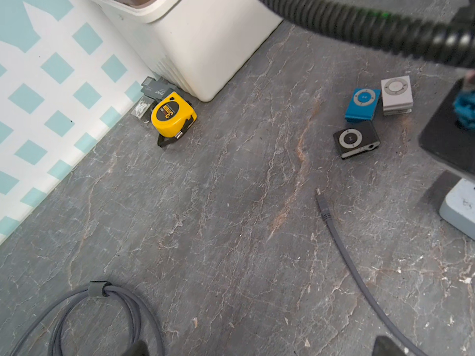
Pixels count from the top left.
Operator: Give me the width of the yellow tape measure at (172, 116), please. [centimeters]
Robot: About 5.5 centimeters.
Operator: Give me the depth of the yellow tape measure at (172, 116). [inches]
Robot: About 14.2 inches.
